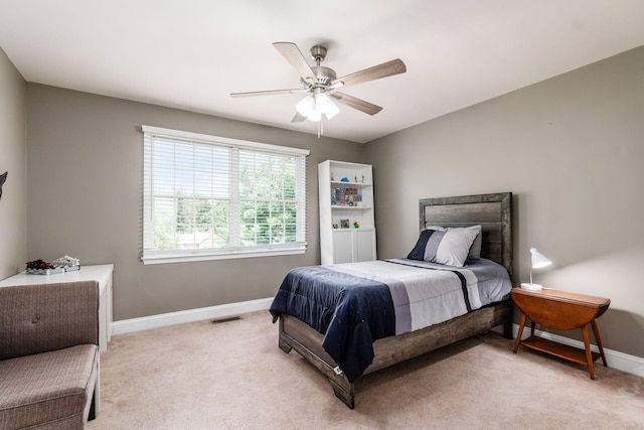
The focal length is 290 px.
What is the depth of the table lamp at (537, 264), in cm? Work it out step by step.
Endpoints: (537, 249), (527, 289)
True size ≈ 38.6 cm
Size in pixels = √((537 - 527)² + (289 - 249)²) = 41 px
Distance from the camera = focal length · true size / size in pixels = 290 · 38.6 / 41 = 273.0 cm
